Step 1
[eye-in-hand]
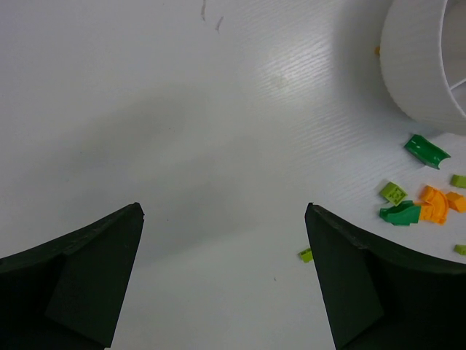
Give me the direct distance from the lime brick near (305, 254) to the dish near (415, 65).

197 mm

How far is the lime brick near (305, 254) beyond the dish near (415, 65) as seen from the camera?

108 mm

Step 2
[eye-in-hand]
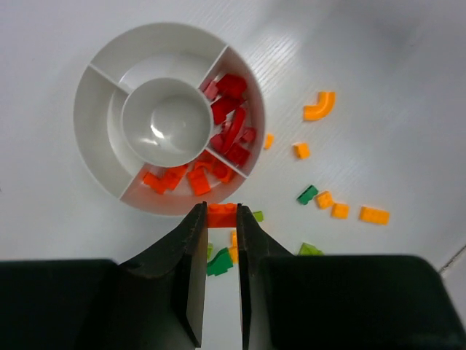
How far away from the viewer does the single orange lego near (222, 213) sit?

145 mm

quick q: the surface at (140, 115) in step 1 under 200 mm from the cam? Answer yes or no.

no

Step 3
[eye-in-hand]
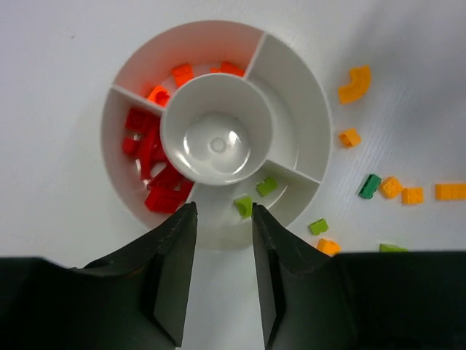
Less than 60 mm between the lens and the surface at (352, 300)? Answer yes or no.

yes

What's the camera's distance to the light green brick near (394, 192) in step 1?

278 mm

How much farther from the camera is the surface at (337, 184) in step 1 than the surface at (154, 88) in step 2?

82 mm

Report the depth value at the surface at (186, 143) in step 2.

283 mm

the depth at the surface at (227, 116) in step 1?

265 mm

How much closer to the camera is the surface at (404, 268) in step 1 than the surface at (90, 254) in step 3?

199 mm

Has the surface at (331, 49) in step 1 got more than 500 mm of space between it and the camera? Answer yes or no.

no

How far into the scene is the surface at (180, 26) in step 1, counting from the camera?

245 mm

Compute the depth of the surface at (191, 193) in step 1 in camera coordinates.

284 mm

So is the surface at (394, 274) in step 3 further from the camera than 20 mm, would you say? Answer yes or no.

yes

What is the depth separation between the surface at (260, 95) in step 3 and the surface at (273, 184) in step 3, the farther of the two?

99 mm

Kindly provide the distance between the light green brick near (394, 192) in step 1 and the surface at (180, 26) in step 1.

252 mm

